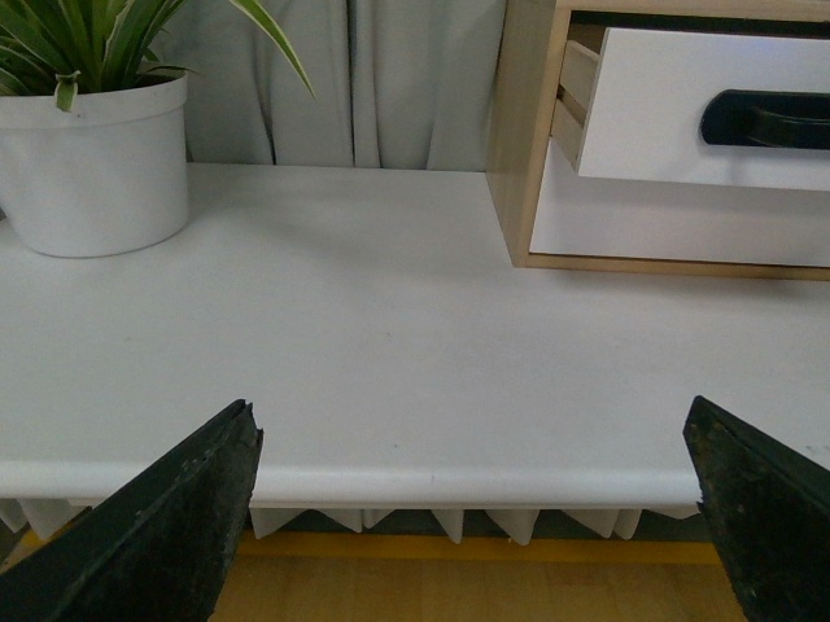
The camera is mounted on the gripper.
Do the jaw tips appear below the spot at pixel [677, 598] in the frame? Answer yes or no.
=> No
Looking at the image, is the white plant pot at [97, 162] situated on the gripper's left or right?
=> Left
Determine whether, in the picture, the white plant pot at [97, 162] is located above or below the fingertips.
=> Above
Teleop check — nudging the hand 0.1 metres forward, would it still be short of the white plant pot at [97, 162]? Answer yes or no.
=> Yes
